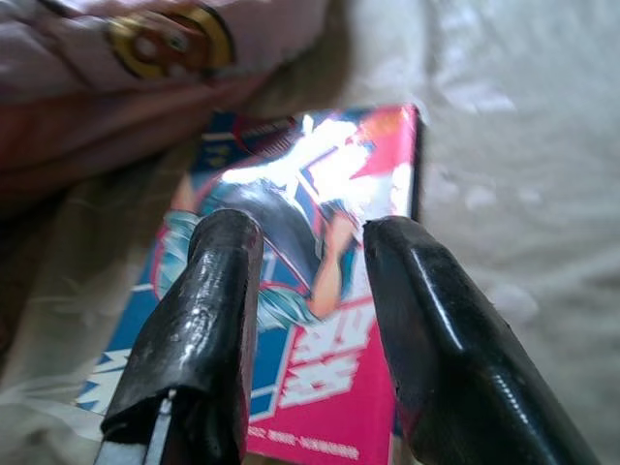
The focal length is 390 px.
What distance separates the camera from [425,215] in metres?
0.183

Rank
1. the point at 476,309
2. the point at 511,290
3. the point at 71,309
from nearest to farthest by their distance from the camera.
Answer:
the point at 476,309 < the point at 511,290 < the point at 71,309

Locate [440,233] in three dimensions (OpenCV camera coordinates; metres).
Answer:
(0.060, 0.003, 0.175)

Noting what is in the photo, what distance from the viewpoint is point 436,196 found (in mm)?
188

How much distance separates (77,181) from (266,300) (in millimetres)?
161

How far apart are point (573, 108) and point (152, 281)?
23.4 centimetres

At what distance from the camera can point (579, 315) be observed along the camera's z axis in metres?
0.138

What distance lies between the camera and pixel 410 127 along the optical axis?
0.681 ft

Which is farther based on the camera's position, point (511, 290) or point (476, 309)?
point (511, 290)

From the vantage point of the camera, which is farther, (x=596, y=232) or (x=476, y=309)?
(x=596, y=232)

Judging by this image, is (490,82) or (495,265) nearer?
(495,265)

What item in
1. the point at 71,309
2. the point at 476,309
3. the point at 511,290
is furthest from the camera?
the point at 71,309

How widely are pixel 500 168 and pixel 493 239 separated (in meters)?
0.042

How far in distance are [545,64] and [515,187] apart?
0.092 meters

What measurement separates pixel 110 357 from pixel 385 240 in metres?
0.163

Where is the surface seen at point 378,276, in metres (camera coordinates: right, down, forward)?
(0.017, 0.012, 0.092)

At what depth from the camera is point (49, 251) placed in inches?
9.14

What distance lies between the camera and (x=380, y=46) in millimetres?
278

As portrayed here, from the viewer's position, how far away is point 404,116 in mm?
212

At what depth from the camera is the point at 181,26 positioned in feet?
0.698

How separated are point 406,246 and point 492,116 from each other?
0.166 m

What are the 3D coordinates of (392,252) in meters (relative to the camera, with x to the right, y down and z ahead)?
(0.018, 0.005, 0.079)

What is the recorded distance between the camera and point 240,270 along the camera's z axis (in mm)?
68
